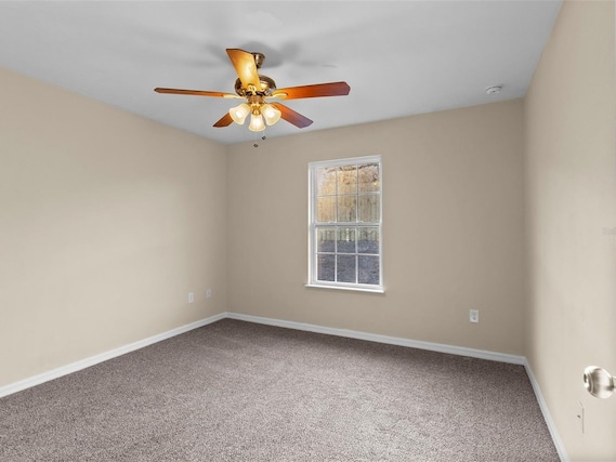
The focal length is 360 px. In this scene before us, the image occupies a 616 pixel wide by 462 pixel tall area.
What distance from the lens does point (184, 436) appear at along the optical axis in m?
2.13

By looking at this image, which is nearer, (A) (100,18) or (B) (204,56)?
(A) (100,18)

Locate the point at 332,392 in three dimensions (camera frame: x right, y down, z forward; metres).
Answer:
(0.19, 1.23, 2.75)

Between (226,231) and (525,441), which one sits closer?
(525,441)

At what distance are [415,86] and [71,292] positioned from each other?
3.44 meters

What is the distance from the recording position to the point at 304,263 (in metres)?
4.41

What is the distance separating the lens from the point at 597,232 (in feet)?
4.80

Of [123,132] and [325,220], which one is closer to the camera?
[123,132]

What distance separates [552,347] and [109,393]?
9.99 ft

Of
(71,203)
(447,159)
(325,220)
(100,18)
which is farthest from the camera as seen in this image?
(325,220)

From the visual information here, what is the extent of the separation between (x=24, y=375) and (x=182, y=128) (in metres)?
2.80

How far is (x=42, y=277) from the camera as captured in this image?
2828 millimetres

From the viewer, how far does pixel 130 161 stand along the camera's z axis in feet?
11.7

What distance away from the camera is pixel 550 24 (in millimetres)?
2151

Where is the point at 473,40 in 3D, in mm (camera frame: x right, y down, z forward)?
(1058, -1221, 2342)

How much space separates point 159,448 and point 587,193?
8.23ft

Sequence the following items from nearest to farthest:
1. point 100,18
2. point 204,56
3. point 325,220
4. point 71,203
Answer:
point 100,18 < point 204,56 < point 71,203 < point 325,220

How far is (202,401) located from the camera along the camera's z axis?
2.56 m

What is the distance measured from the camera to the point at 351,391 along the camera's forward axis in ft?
9.10

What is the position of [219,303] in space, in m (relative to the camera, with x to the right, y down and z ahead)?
(-1.20, 0.97, 4.77)

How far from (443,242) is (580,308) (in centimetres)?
201

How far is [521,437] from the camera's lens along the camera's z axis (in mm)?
2178

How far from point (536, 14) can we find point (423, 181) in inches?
71.4
